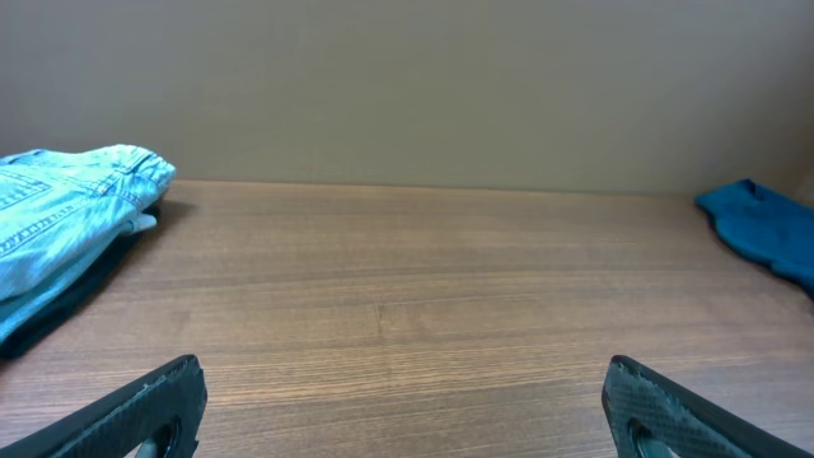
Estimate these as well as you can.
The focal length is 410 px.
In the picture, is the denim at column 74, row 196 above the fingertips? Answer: Yes.
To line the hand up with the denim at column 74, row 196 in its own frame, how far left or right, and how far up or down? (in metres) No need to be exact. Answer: 0.31 meters left, 0.07 meters down.
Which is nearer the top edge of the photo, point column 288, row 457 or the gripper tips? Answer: The gripper tips.
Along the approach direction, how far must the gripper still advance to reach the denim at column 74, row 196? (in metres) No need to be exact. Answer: Roughly 0.28 meters.
